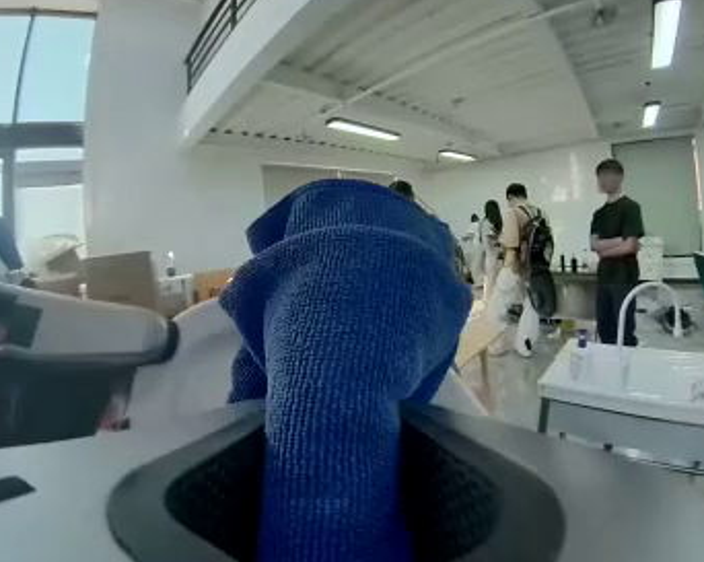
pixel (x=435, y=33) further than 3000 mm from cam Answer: no
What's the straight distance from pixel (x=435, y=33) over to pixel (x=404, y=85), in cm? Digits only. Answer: 93.6
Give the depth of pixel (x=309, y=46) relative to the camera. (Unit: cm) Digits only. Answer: 207.7
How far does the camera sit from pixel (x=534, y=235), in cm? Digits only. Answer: 244.4
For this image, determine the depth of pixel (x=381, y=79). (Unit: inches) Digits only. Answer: 108.8
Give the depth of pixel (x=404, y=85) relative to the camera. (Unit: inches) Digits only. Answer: 115.3
